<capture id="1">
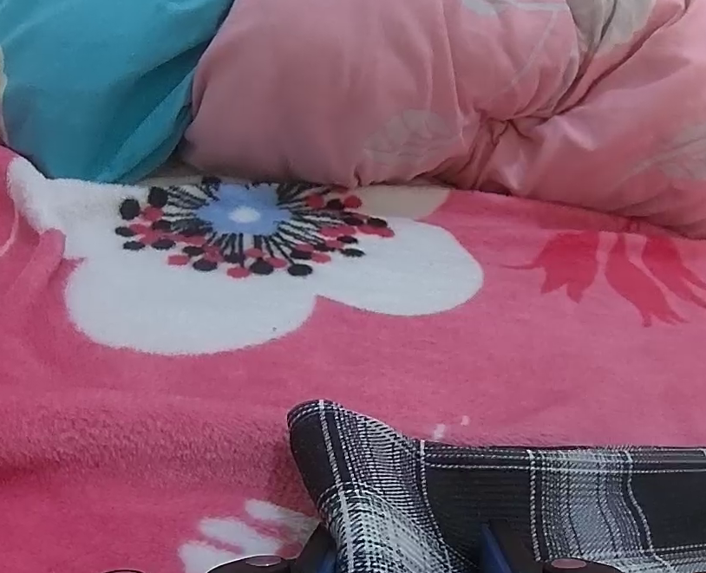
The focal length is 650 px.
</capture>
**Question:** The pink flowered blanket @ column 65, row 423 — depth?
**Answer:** 16.4 centimetres.

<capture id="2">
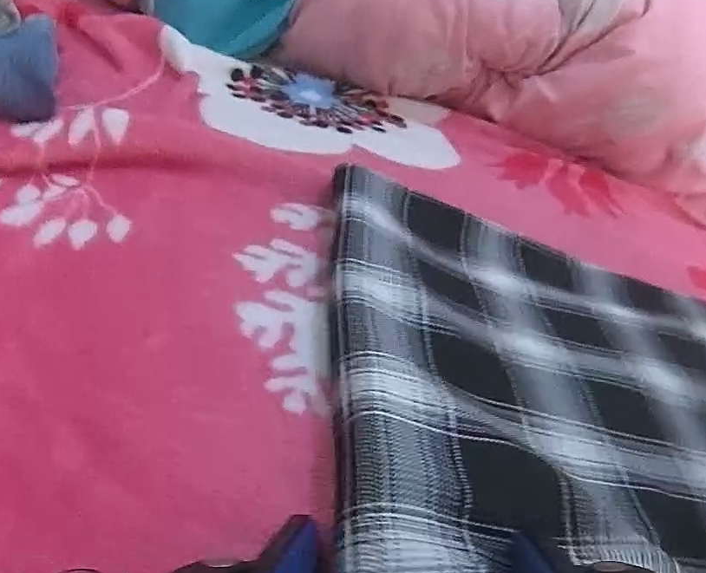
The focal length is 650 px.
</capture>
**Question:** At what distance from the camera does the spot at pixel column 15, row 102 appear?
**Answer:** 28.9 centimetres.

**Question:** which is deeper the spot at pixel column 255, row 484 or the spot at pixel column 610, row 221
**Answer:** The spot at pixel column 610, row 221.

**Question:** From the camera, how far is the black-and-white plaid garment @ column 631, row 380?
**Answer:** 25.2 centimetres.

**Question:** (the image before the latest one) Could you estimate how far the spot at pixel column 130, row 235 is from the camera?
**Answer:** 29.7 centimetres.

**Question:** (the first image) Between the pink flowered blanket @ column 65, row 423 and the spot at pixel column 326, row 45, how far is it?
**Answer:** 22.0 centimetres.

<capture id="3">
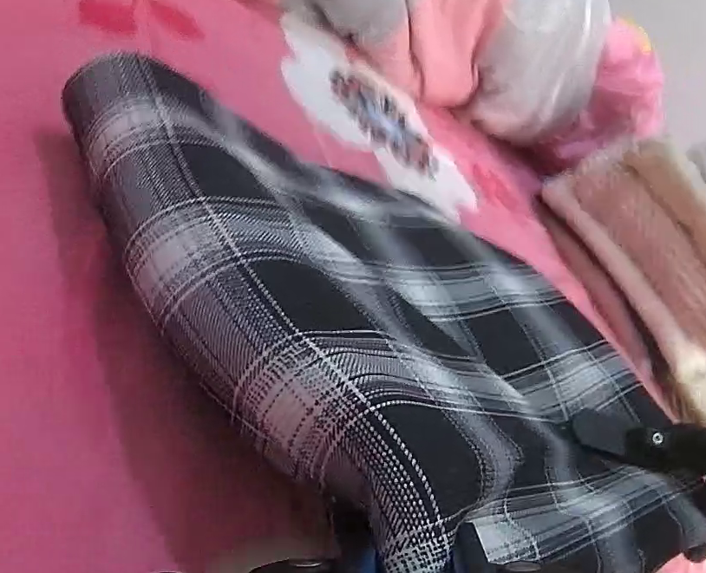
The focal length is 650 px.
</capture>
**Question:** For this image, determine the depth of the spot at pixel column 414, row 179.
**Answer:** 53.4 centimetres.

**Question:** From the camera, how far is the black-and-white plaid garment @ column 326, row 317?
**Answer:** 16.4 centimetres.

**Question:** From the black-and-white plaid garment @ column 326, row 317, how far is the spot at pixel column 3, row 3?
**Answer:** 26.1 centimetres.

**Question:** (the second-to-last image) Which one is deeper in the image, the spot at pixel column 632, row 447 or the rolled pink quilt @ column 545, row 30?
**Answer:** The rolled pink quilt @ column 545, row 30.

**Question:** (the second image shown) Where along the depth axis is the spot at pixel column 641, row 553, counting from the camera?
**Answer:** 16.5 centimetres.

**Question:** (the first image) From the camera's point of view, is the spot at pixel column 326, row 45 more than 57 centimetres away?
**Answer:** No.

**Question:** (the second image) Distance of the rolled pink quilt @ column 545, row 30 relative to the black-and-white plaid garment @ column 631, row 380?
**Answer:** 35.4 centimetres.

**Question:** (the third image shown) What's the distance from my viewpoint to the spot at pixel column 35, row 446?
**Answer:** 15.4 centimetres.

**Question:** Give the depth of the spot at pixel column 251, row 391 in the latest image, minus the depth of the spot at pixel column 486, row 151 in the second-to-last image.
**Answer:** -35.0 centimetres.

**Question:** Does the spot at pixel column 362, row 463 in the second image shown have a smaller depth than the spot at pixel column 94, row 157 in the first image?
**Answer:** Yes.

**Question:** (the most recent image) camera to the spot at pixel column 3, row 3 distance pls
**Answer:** 27.8 centimetres.

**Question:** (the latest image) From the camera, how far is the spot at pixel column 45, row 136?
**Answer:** 23.9 centimetres.

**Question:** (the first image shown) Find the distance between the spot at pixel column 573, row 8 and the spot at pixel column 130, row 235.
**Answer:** 27.5 centimetres.

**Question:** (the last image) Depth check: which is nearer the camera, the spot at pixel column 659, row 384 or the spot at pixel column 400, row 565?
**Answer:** The spot at pixel column 400, row 565.

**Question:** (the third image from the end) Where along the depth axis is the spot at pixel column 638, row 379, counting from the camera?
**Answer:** 25.4 centimetres.

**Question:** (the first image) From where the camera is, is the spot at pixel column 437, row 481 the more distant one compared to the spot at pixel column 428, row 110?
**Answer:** No.

